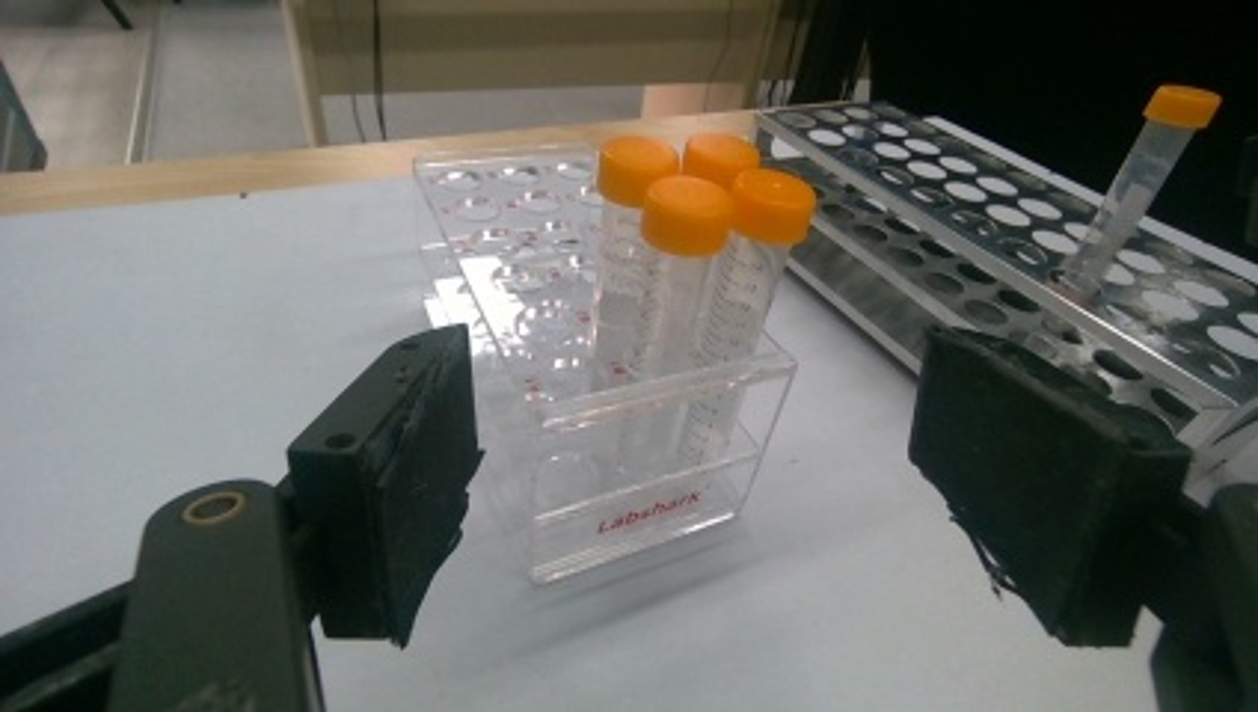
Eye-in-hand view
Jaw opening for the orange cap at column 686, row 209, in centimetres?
roughly 2.0 centimetres
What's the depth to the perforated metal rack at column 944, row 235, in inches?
roughly 10.4 inches
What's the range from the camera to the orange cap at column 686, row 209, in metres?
roughly 0.144 metres
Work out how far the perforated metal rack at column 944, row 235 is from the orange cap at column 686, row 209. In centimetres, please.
roughly 16.9 centimetres
